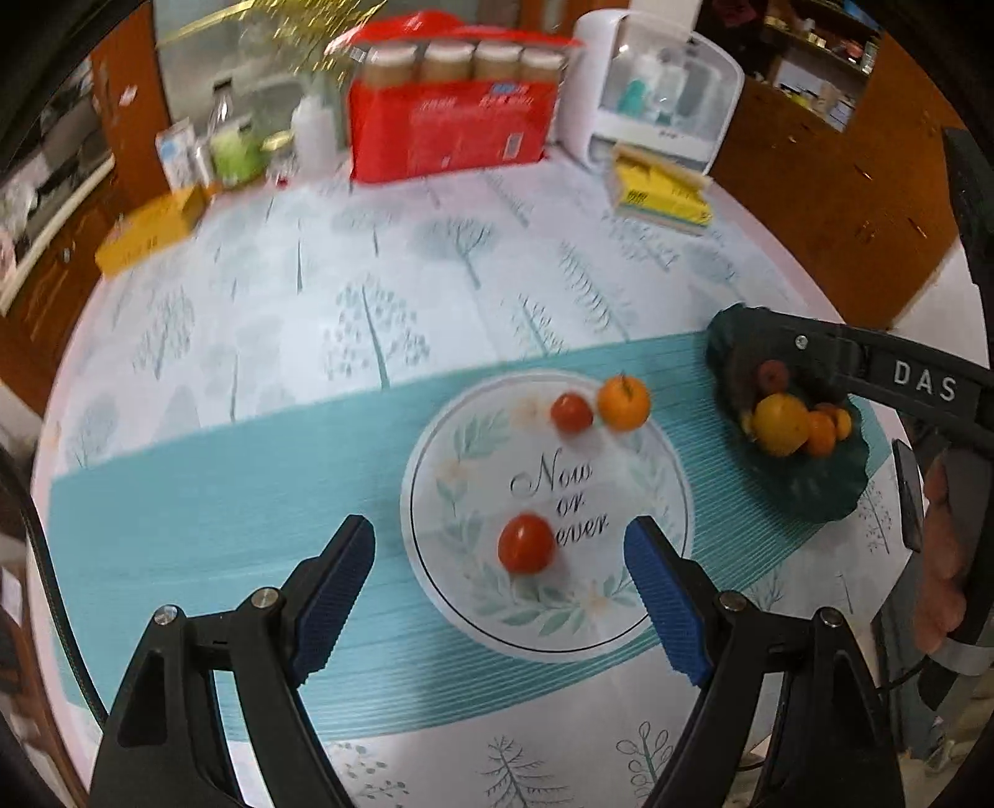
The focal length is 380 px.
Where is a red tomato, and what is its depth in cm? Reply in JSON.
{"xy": [525, 542], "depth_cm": 20.0}
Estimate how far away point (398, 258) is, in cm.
33.8
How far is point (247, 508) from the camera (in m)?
0.213
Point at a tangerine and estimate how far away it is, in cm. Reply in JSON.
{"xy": [623, 401], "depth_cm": 24.8}
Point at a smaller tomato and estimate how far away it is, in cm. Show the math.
Pixel: (572, 411)
Opposite edges: (559, 395), (582, 431)
Size in pixels = √((582 − 559)² + (431 − 395)²) = 43 px
Physical size ≈ 2.9 cm
Distance from the camera = focal length × physical size / size in pixels = 380 × 2.9 / 43 = 25.6 cm
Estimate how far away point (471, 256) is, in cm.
34.9
